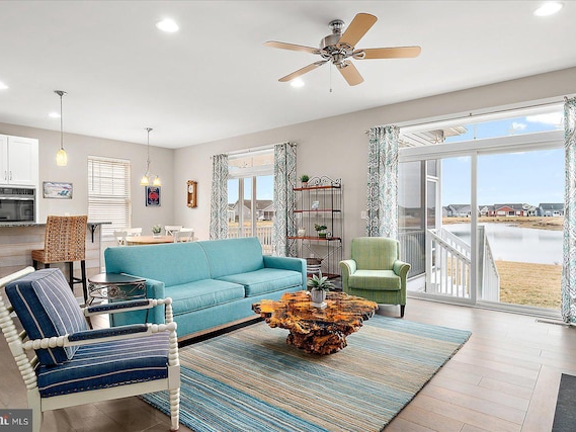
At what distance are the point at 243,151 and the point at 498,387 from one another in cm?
595

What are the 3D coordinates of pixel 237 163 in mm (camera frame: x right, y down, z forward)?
(-1091, -1132, 7691)

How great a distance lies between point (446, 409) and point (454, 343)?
1.22 meters

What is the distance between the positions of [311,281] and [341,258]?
282cm

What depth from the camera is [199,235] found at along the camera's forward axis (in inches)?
322

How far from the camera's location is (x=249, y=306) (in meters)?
3.86

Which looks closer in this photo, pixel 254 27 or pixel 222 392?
pixel 222 392

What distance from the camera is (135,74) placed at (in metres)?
4.12

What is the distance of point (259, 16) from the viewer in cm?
297

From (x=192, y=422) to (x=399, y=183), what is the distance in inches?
178

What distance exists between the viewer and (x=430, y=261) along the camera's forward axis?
5.29 metres

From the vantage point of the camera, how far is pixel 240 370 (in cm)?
276

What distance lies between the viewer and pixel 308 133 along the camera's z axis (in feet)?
20.7

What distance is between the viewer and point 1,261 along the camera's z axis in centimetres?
427

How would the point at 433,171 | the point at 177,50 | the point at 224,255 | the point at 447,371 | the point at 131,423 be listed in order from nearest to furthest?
the point at 131,423
the point at 447,371
the point at 177,50
the point at 224,255
the point at 433,171

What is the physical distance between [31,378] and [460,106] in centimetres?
516

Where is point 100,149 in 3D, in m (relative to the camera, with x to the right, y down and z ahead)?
(-3.89, -1.39, 7.41)

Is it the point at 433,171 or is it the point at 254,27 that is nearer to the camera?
the point at 254,27

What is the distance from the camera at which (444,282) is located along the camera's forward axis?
5151 millimetres

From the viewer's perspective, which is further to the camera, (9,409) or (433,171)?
(433,171)

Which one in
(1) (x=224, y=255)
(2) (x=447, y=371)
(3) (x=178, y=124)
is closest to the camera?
(2) (x=447, y=371)

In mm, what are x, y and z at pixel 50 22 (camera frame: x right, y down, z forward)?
(-2014, -1637, 3019)

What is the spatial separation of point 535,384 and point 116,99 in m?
5.61
